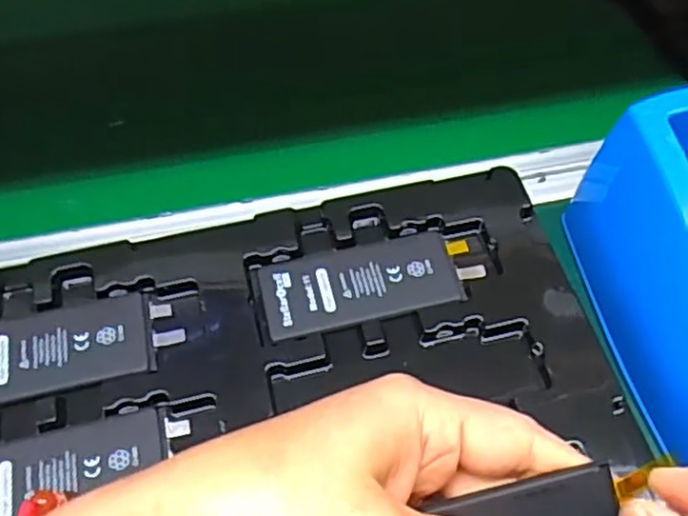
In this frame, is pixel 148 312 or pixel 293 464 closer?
pixel 293 464

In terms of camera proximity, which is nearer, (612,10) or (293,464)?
(293,464)

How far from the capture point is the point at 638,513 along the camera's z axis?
19.2 cm

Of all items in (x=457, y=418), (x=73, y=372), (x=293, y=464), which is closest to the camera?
(x=293, y=464)

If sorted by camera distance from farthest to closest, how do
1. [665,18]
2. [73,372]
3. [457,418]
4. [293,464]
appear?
[665,18], [73,372], [457,418], [293,464]

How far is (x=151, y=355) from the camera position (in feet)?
1.072

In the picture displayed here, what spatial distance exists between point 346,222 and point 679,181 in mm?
163

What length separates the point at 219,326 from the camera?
1.094 feet

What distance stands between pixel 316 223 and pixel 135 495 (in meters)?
0.207

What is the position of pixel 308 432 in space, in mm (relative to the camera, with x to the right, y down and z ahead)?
(-10, 48, 188)

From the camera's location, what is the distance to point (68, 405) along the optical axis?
31.2cm

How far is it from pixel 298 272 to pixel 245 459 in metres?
0.170

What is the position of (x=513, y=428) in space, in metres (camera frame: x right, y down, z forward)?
(0.052, 0.052, 0.206)

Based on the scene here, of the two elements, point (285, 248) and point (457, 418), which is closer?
point (457, 418)

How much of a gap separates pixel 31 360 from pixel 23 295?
0.120 ft

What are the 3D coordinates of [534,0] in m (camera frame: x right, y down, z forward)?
(0.152, -0.205, 0.549)

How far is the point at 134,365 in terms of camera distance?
1.061ft

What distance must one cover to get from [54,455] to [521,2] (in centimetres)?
46.8

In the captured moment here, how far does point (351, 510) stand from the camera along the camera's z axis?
6.90 inches

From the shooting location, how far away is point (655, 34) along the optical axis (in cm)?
51.5

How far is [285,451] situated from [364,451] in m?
0.021

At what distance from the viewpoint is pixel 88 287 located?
344mm

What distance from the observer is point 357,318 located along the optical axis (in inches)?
12.98
